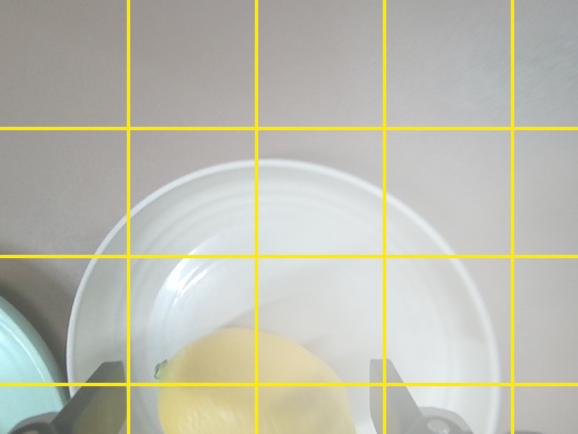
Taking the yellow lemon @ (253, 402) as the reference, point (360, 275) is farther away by 3.9 cm.
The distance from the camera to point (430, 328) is 19.1 cm.
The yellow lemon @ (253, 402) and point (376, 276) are 7.8 cm apart.
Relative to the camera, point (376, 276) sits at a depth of 19.4 cm.
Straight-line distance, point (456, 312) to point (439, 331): 1.2 cm.
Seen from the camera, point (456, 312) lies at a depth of 18.5 cm.
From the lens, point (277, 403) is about 15.8 cm away.
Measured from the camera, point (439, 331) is 19.0 cm away.
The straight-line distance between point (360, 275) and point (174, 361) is 9.1 cm.
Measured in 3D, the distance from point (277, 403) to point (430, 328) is 7.9 cm.
